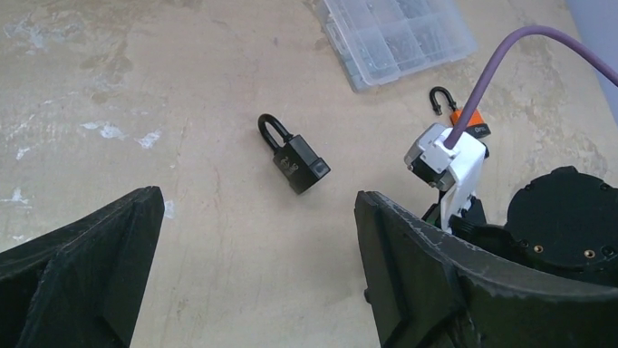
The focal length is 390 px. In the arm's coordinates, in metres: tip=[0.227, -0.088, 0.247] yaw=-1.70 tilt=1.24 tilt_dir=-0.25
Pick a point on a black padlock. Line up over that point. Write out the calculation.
Black padlock: at (303, 167)
Spot straight below the gripper: (181, 251)
Gap right in the image ≈ 0.102 m
Gap up in the image ≈ 0.077 m
Image right, in the arm's axes = (cos(yaw), sin(yaw)) = (cos(-1.70), sin(-1.70)) = (-0.129, -0.992)
Image up, in the arm's axes = (-sin(yaw), cos(yaw)) = (0.992, -0.129)
Move = gap right × image right + gap up × image up = 0.102 × (-0.129, -0.992) + 0.077 × (0.992, -0.129) = (0.063, -0.111) m
New position = tip + move = (0.227, -0.088) + (0.063, -0.111) = (0.290, -0.199) m
Length of the move = √(0.063² + (-0.111)²) = 0.128 m
Lined up already (within 0.02 m)? 0.128 ≥ 0.02, so no
